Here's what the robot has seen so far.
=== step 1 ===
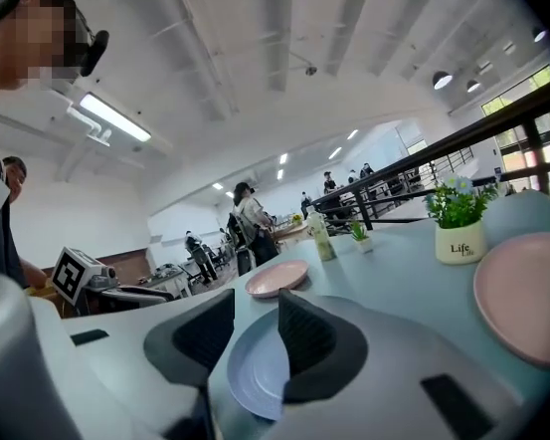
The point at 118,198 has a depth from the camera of 209 cm.
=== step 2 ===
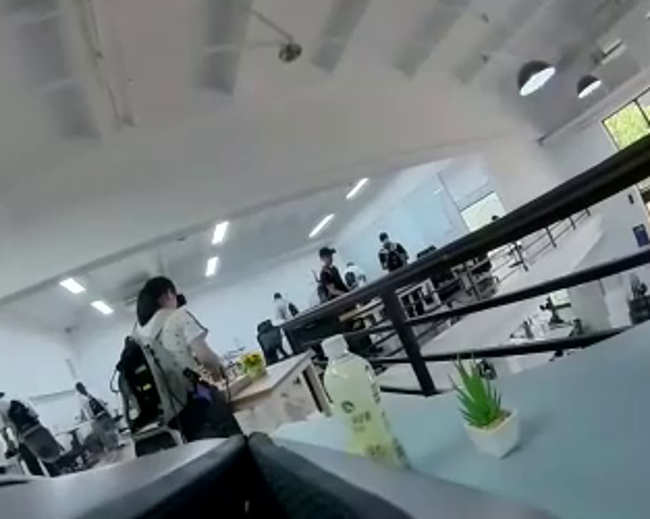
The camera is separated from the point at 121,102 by 229 cm.
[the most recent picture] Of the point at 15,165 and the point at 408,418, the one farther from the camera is the point at 15,165.
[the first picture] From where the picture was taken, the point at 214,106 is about 223 cm away.
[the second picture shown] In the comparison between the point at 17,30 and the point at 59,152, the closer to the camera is the point at 17,30.
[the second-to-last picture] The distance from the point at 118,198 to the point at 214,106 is 270 cm.
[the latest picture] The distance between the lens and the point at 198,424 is 120 cm.
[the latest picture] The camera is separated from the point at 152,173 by 264 cm.
